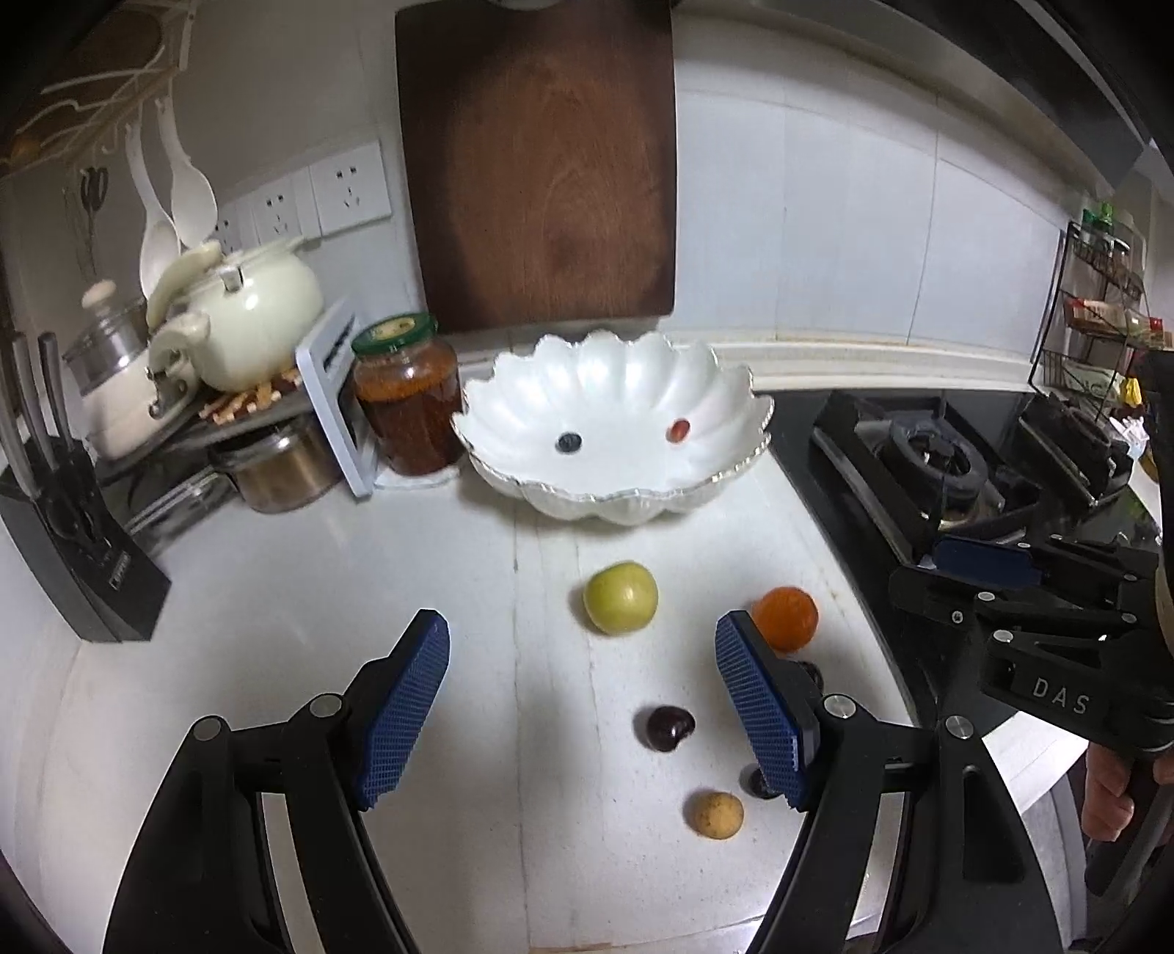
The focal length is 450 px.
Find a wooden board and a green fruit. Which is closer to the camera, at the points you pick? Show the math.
Wooden board: pixel (540, 162), depth ≈ 34.5 cm
Green fruit: pixel (621, 596), depth ≈ 27.0 cm
Compare the depths: 27.0 < 34.5
Closer: green fruit
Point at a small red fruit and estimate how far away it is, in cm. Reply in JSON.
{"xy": [679, 430], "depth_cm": 42.7}
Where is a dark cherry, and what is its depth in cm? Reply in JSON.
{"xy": [668, 727], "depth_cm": 22.4}
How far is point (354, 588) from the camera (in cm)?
33.5
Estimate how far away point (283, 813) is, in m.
0.191
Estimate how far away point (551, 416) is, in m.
0.471
